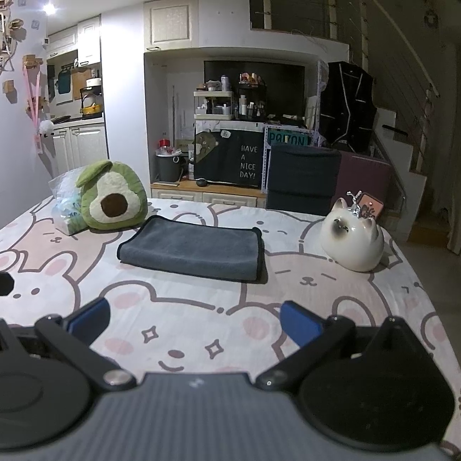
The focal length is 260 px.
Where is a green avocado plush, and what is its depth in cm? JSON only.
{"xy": [112, 192], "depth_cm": 65.2}
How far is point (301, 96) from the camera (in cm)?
208.5
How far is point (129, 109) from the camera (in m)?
2.135
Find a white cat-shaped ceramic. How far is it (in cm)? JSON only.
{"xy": [352, 240], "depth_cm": 49.6}
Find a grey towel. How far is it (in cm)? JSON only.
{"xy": [167, 245], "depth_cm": 59.1}
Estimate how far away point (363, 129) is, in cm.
165.4
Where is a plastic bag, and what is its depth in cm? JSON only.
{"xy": [67, 215], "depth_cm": 64.2}
